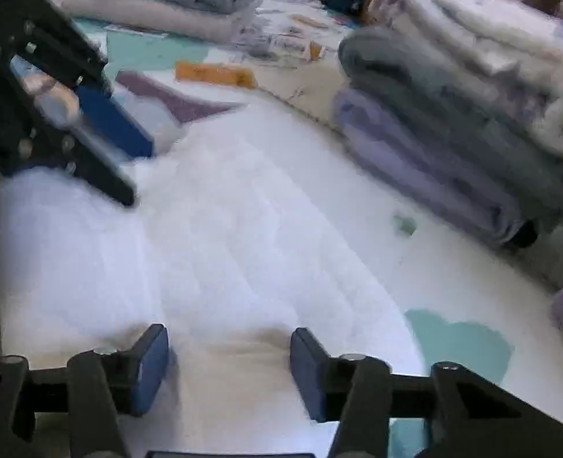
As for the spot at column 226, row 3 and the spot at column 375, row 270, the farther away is the spot at column 226, row 3.
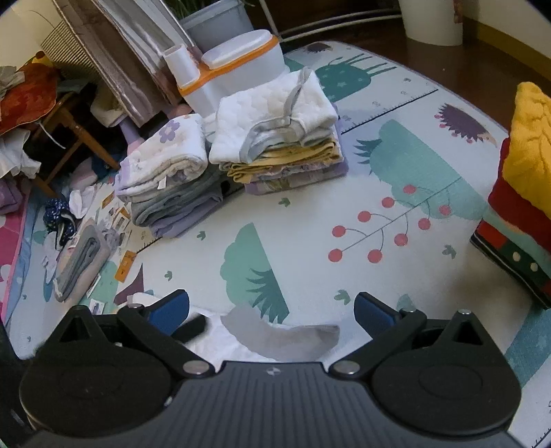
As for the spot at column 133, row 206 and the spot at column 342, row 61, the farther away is the spot at column 342, row 61.
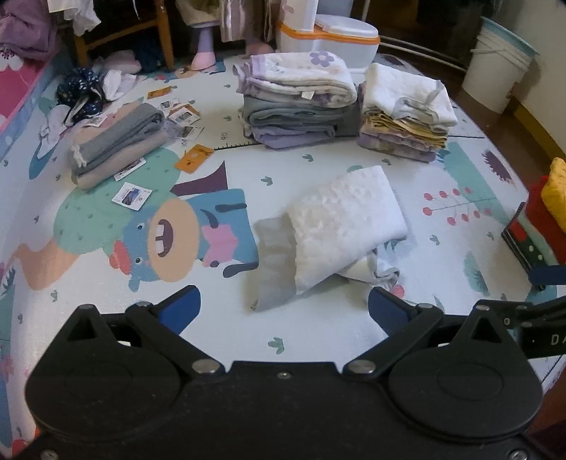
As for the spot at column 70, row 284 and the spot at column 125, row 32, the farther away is the spot at column 125, row 32.
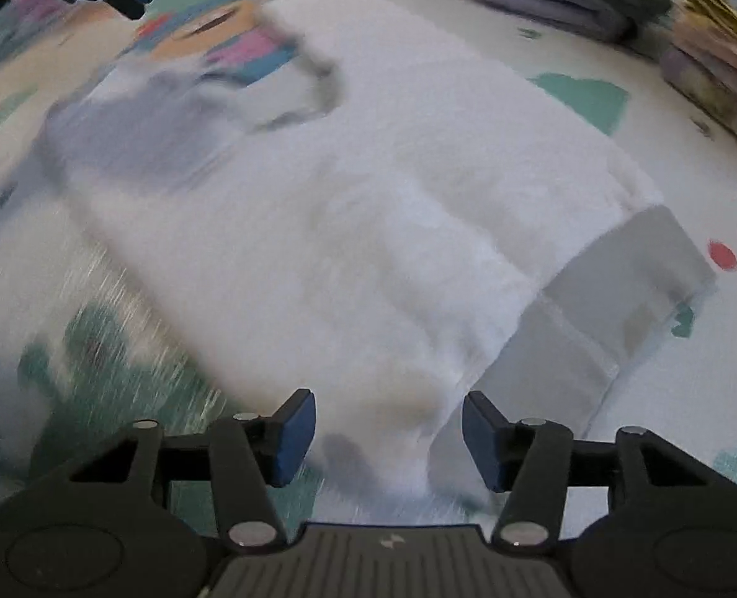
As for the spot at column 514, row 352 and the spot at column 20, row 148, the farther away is the spot at column 20, row 148.
